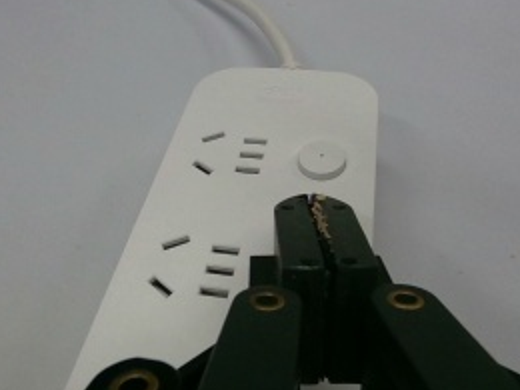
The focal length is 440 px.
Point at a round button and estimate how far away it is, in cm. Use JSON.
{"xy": [323, 161], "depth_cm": 13.4}
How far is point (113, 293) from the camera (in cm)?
11.2
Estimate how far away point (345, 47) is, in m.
0.235
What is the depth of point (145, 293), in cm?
11.1
